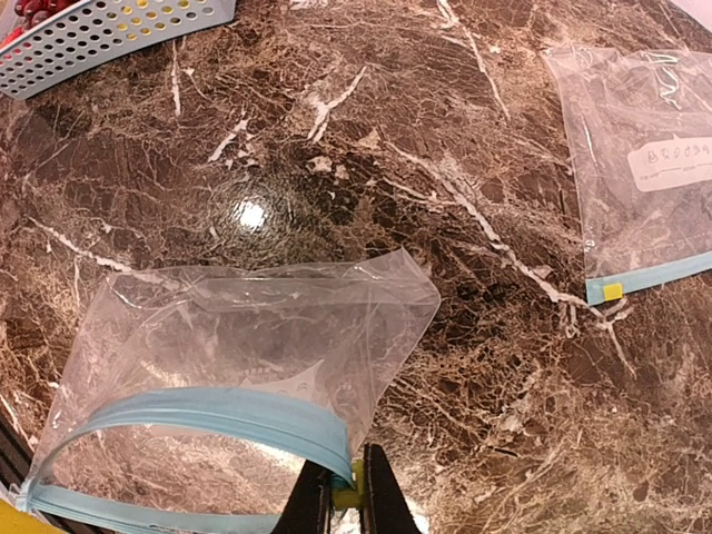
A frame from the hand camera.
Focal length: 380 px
The distance between the lens and the zip-top bag at (257, 335) is 8.9 inches.
The depth of point (248, 310) is 9.0 inches.
The estimated depth of point (310, 230) from the camera is 9.2 inches.
